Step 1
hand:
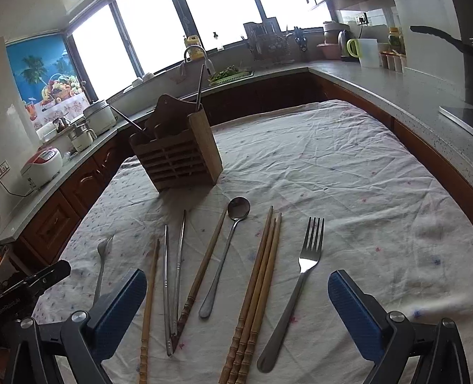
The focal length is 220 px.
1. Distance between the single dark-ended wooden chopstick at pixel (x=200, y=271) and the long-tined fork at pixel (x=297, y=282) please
116mm
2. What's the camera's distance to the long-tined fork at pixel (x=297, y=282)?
204mm
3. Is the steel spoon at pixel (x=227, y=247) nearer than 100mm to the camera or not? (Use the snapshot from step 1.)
No
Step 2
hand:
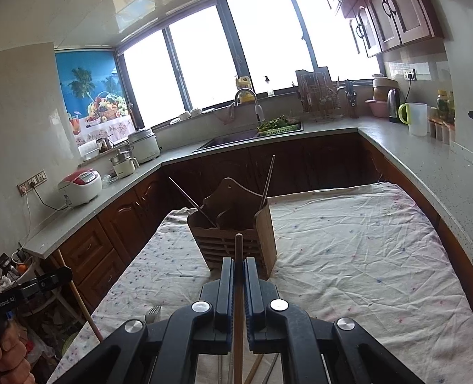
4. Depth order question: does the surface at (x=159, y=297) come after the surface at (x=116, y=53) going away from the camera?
No
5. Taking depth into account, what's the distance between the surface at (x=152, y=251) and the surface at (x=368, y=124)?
1320mm
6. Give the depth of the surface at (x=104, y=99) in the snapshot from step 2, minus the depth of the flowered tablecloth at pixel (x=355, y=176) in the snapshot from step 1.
1547mm
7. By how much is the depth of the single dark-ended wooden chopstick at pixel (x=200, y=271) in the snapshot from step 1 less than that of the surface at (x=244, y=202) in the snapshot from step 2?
165mm
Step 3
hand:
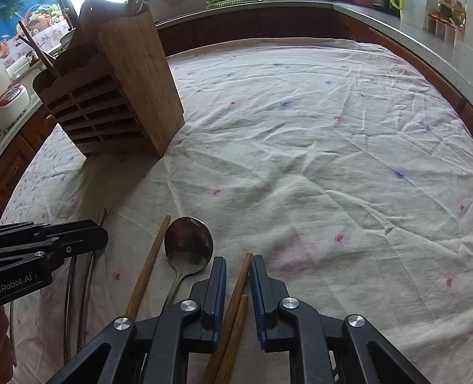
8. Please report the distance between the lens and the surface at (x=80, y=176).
218mm
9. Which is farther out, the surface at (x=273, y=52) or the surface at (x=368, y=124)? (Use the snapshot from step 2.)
The surface at (x=273, y=52)
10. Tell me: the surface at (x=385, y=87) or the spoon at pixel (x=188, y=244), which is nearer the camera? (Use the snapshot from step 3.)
The spoon at pixel (x=188, y=244)
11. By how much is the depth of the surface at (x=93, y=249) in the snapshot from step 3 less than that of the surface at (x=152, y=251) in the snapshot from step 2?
449mm
